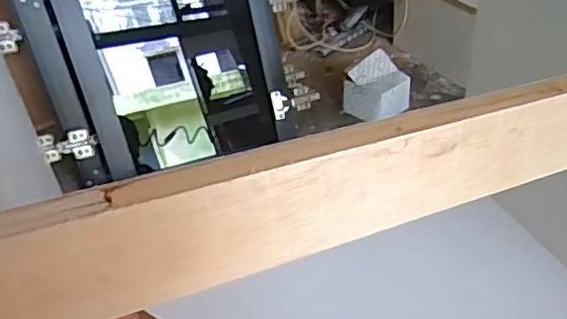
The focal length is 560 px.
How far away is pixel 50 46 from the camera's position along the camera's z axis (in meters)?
1.124

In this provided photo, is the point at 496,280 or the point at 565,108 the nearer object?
the point at 565,108

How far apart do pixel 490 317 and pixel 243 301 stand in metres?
0.389

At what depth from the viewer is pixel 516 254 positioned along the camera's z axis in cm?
87.2

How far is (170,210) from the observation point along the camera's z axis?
21.8cm

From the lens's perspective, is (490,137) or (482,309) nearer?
(490,137)

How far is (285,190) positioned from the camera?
0.232 metres

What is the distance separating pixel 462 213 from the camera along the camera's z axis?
3.033 ft

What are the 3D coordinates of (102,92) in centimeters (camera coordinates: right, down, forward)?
(-31.8, -11.6, 112.7)

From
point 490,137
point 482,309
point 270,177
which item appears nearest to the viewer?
point 270,177

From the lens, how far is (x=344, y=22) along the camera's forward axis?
1786 millimetres

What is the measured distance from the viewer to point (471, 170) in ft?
0.873

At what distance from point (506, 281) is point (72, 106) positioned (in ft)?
2.806

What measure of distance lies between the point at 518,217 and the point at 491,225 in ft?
0.825

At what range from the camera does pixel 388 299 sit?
2.902 ft

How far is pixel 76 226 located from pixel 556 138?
0.746 feet

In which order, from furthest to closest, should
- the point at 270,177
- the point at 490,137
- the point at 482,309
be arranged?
the point at 482,309 → the point at 490,137 → the point at 270,177

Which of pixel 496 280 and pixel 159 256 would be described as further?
pixel 496 280

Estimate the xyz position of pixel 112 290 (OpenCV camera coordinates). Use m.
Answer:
(-0.064, 0.052, 0.229)

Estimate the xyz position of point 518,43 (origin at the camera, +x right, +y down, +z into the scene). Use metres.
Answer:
(0.390, -0.192, 0.892)

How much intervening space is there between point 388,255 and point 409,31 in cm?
90.1

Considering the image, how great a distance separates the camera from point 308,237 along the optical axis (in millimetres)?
250

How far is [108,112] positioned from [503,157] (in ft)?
3.166
